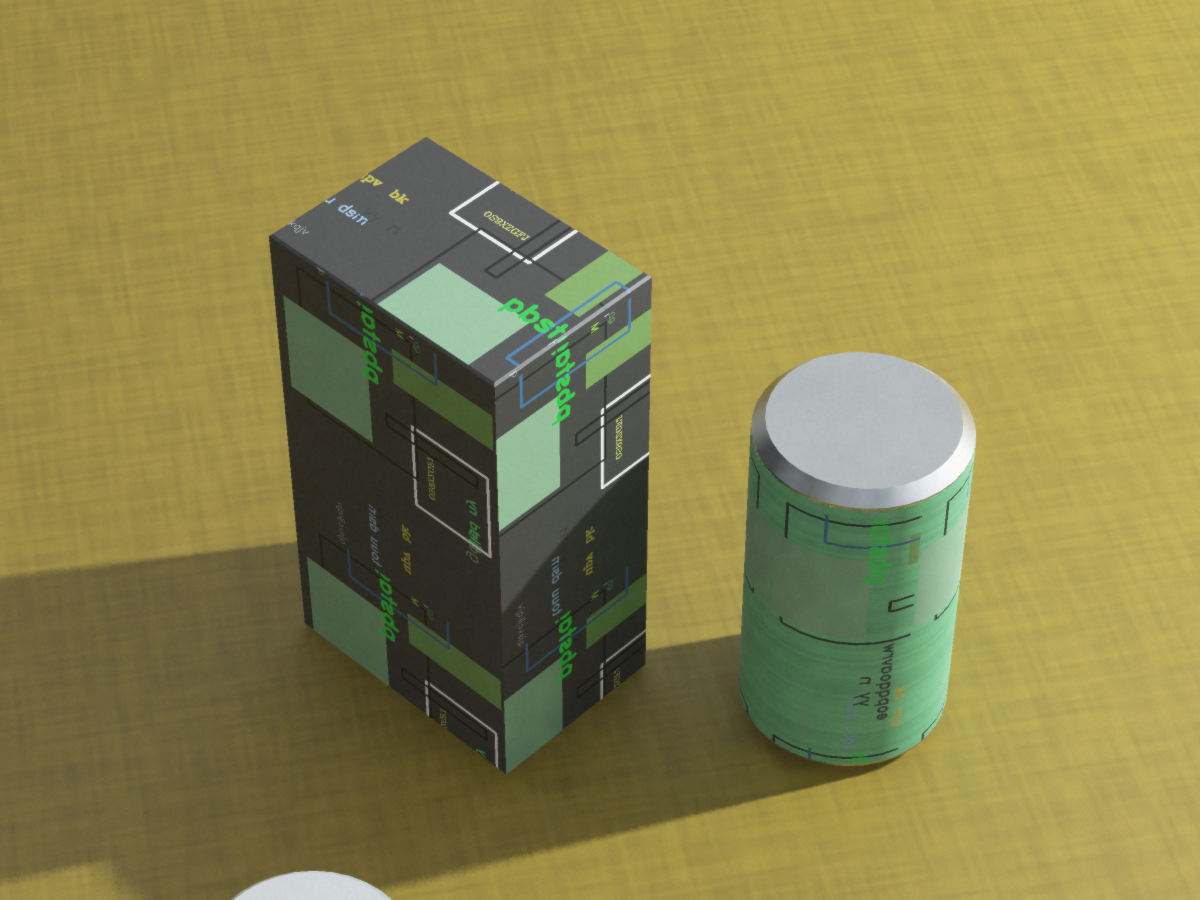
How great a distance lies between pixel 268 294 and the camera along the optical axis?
1162 millimetres

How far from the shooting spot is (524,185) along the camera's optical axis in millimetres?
1206

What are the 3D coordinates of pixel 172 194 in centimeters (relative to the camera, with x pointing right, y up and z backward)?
(-16.0, 9.6, -120.2)

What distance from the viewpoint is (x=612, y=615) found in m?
0.999

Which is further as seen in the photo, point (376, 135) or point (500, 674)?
point (376, 135)

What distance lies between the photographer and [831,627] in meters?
0.955

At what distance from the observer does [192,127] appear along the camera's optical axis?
123.1 cm

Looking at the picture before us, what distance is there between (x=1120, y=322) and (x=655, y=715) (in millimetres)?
252

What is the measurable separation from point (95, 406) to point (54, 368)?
0.084 feet

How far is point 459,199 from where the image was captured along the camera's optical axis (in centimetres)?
94.0

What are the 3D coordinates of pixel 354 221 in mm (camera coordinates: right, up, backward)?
(-71, 67, -933)

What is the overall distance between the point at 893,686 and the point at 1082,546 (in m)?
0.127

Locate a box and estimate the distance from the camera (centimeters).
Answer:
(467, 446), 91.1 centimeters

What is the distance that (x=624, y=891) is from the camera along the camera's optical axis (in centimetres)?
96.8

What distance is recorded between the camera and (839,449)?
3.050 feet

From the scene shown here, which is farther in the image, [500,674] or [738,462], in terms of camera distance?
[738,462]

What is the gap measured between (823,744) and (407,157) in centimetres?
22.2

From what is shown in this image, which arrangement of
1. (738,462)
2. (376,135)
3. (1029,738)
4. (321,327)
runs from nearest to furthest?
(321,327), (1029,738), (738,462), (376,135)
